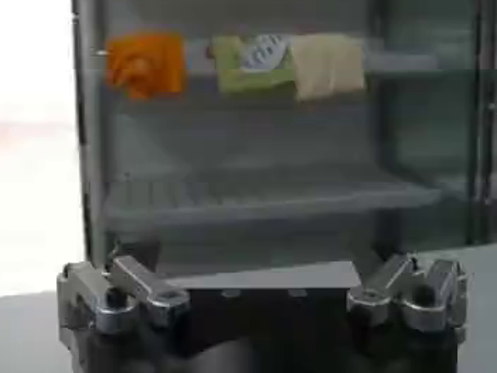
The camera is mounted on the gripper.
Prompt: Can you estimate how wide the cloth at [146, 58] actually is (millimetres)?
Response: 178 mm wide.

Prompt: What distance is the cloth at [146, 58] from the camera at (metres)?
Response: Roughly 1.09 m.

